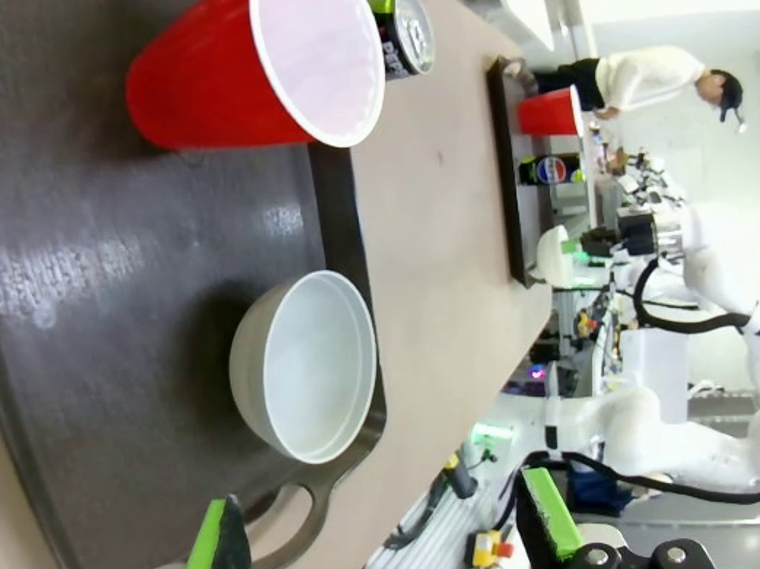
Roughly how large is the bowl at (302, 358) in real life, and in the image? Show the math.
Actual size ~ 11.0 cm
Edges: (302, 277), (302, 461)
Apparent size = 461 - 277 = 184 px
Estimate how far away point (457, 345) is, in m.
0.642
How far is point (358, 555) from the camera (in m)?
0.437
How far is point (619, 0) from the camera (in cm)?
294.4
